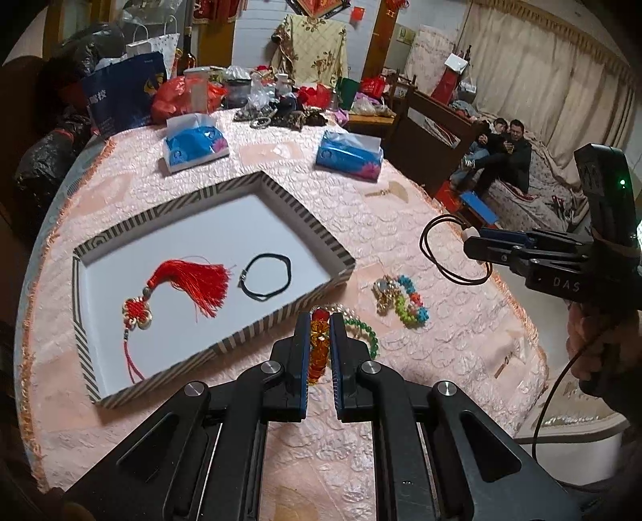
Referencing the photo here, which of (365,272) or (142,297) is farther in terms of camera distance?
(365,272)

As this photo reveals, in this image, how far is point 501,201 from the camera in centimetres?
186.2

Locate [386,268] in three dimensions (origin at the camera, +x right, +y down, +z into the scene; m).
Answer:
(0.096, 0.009, 0.339)

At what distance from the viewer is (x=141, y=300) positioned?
0.236 meters

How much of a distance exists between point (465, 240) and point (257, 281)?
0.748ft

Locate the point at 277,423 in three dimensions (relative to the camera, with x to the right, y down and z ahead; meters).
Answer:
(-0.037, 0.151, 0.194)

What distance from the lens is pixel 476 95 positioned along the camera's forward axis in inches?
89.87

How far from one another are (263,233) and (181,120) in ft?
1.027

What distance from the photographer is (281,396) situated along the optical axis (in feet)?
0.220

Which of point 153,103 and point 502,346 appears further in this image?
point 153,103

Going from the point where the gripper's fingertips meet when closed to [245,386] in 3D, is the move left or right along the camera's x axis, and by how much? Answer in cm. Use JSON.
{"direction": "left", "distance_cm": 2.1}

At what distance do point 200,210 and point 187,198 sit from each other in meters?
0.032

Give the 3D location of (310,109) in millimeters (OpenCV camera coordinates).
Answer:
(-21, -455, 636)

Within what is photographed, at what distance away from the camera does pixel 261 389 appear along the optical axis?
0.066 m

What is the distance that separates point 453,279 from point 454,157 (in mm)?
635

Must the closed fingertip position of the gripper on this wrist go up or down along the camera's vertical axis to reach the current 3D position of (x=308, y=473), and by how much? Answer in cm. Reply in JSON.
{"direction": "down", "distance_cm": 15.9}

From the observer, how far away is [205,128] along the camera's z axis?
415mm

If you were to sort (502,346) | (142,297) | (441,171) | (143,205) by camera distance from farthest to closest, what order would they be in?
(441,171) > (143,205) > (502,346) > (142,297)

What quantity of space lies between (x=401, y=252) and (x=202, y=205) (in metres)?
0.315

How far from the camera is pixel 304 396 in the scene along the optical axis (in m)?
0.068

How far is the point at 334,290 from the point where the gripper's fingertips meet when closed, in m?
0.172

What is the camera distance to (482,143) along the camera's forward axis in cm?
199.5

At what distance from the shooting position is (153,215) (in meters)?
0.295

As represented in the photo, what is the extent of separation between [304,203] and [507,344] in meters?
0.404

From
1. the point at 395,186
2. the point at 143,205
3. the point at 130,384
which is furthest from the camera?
the point at 395,186

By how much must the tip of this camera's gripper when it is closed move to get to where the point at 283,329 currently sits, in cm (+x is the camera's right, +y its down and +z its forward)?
(-3.6, 3.8, 12.8)

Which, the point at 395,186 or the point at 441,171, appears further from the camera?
the point at 441,171
